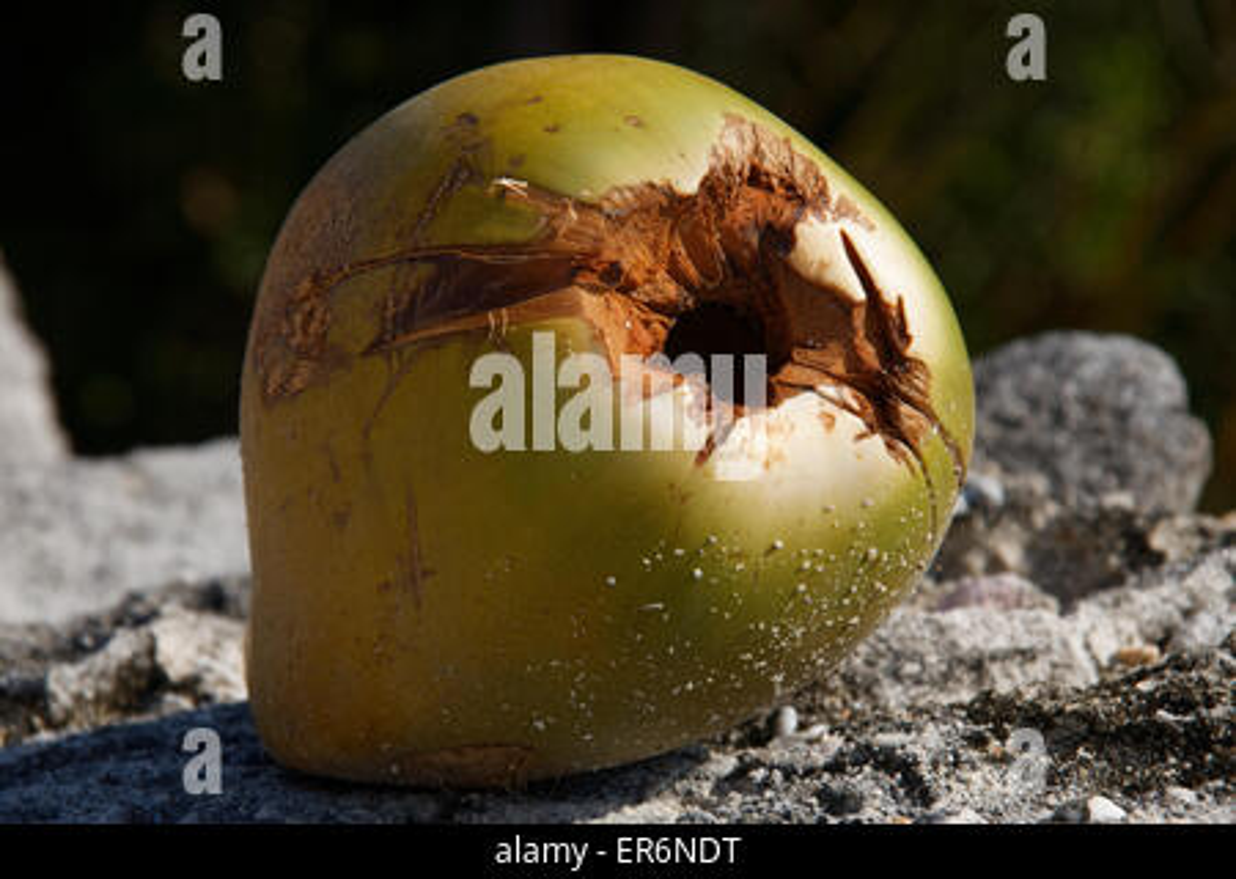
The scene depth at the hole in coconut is 20.5 in.
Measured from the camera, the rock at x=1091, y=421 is 31.5 in away.
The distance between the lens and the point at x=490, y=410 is 18.9 in.
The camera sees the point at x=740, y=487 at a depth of 19.1 in.
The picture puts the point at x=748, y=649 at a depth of 19.7 in.
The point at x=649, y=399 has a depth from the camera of 19.0 in.
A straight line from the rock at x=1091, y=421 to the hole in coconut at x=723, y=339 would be 12.3 in long.
